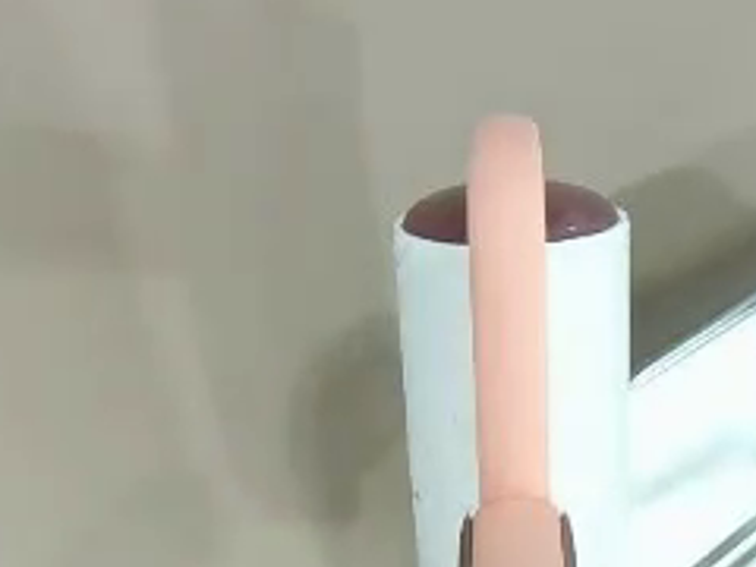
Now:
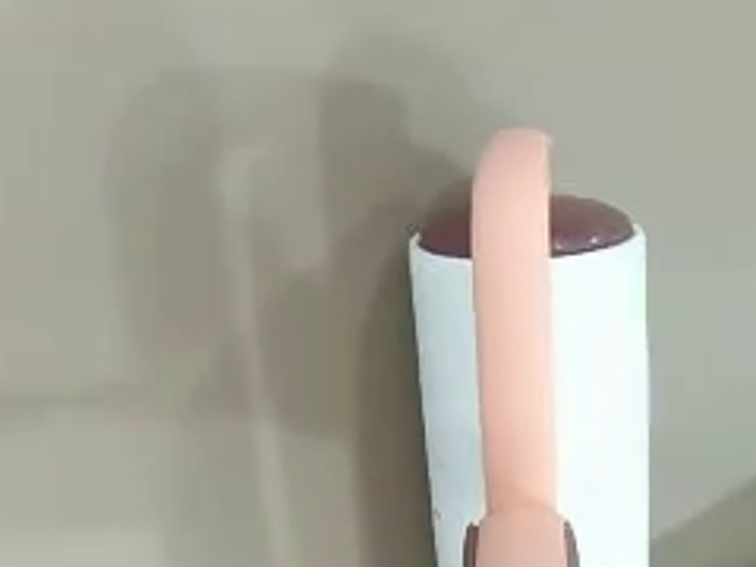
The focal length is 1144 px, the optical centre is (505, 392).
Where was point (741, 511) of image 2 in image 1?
hidden
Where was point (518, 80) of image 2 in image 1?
out of view
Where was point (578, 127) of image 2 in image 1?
out of view
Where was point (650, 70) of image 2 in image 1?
out of view
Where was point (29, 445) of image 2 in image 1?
out of view
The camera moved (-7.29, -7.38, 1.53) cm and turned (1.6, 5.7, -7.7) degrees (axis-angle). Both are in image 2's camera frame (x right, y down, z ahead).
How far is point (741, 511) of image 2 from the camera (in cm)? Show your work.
In image 1: hidden, so can't triangulate
Depth: about 33.2 cm
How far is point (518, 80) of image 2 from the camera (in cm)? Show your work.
In image 1: out of view, so can't triangulate
Depth: about 23.5 cm
